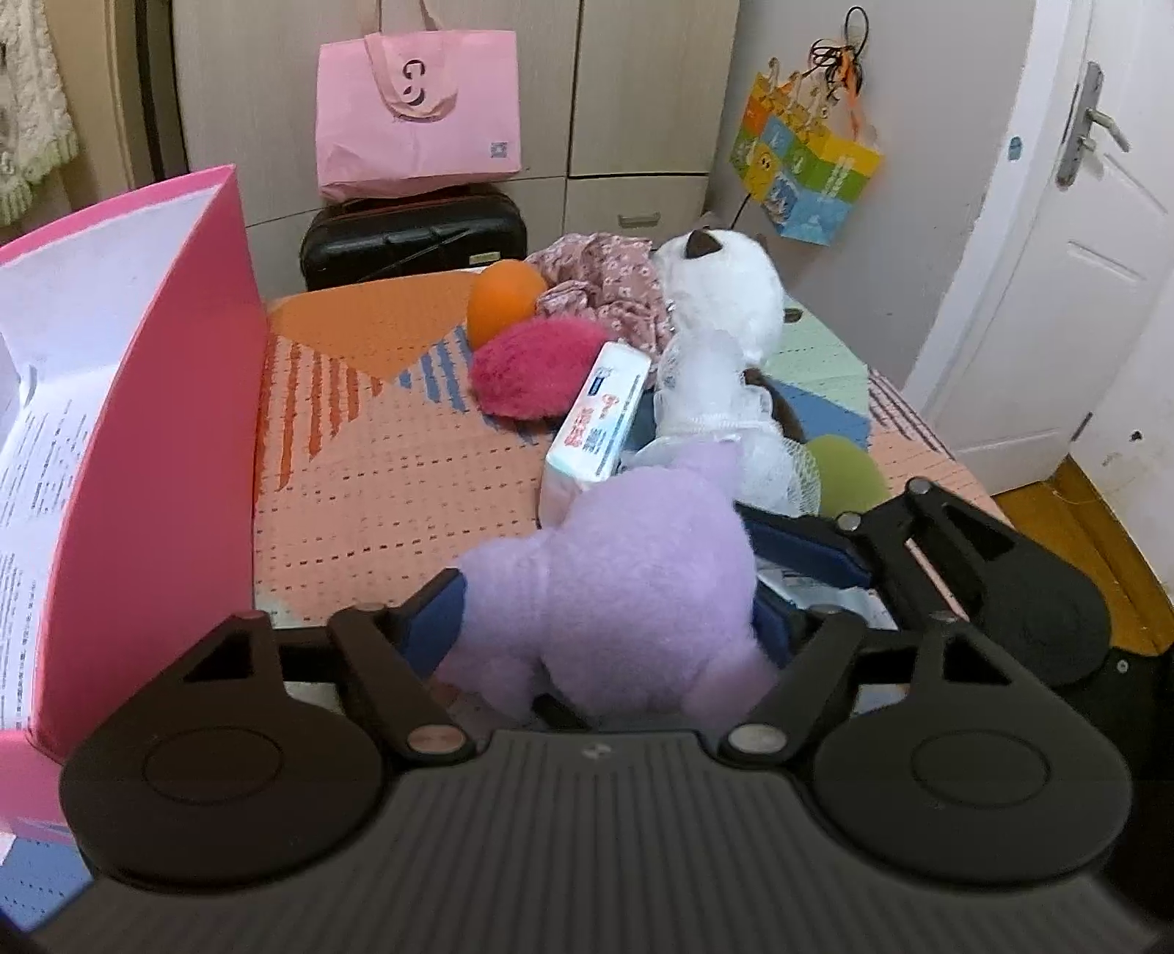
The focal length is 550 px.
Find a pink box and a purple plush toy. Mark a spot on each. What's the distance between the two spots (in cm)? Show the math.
Pink box: at (184, 411), depth ≈ 13.2 cm
Purple plush toy: at (624, 573), depth ≈ 11.6 cm
Gap across the image ≈ 13.7 cm
Depth gap = 13.2 − 11.6 = 1.6 cm
Straight-line distance = √(gap across the image² + depth gap²) = √(13.7² + 1.6²) = 13.8 cm
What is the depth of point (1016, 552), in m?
0.115
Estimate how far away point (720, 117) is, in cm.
97.9
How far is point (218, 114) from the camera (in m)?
0.586
